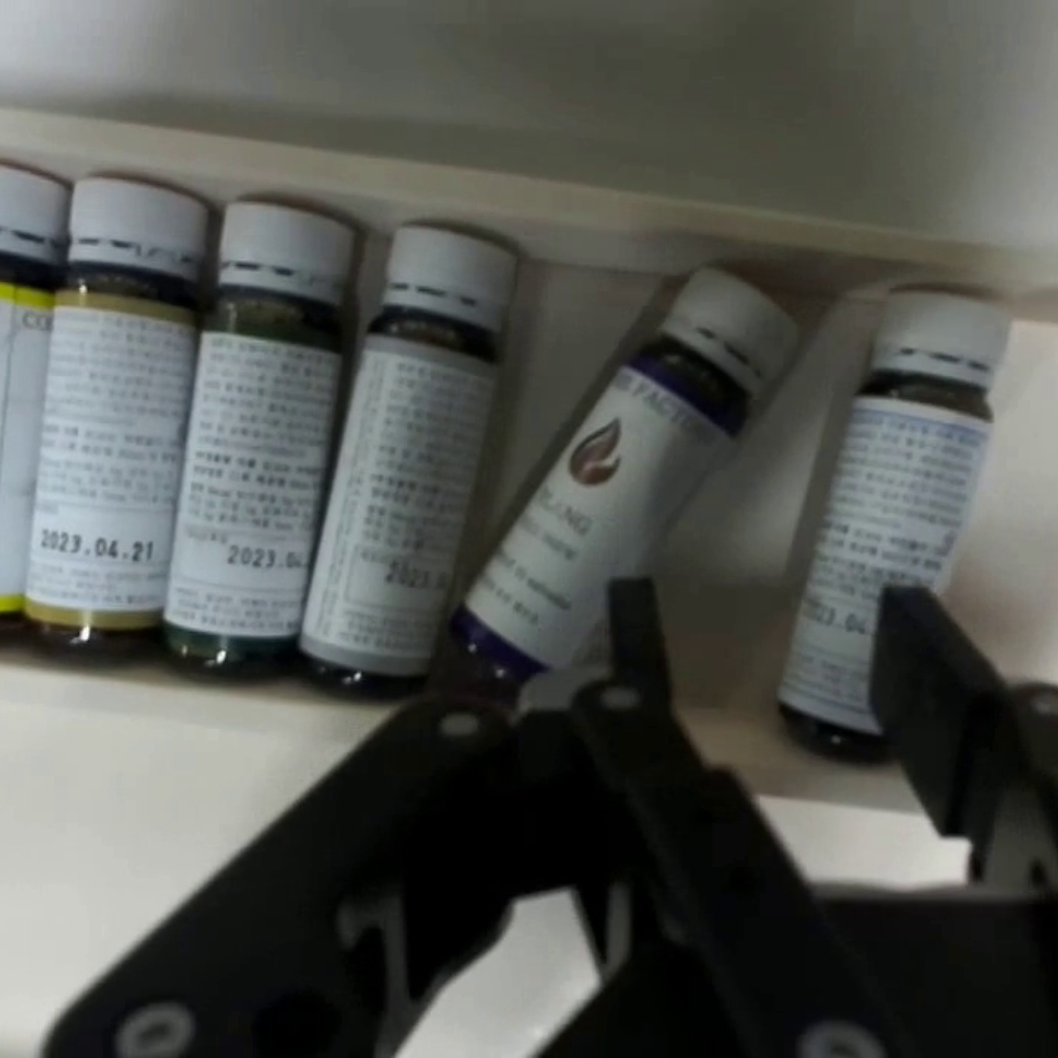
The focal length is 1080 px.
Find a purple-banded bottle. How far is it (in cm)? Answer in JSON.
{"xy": [601, 498], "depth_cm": 17.8}
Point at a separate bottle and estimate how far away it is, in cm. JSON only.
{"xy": [894, 498], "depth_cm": 17.7}
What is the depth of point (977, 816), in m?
0.133
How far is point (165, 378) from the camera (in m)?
0.178
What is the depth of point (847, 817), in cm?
19.4
